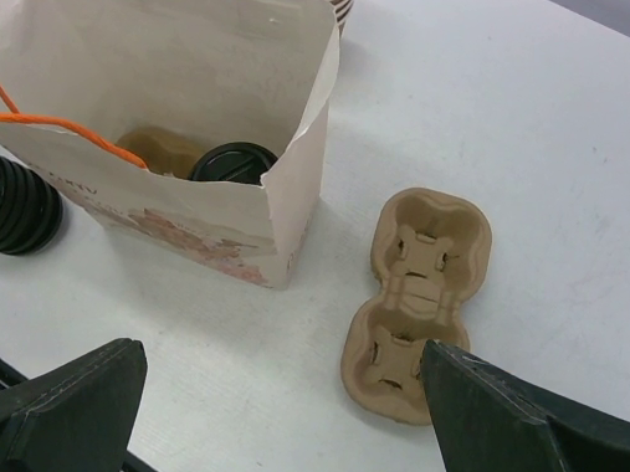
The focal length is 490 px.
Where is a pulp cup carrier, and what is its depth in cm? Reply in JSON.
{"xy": [416, 304], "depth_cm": 42.8}
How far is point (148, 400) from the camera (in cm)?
46.7
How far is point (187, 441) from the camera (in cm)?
45.7
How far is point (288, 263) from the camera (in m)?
0.440
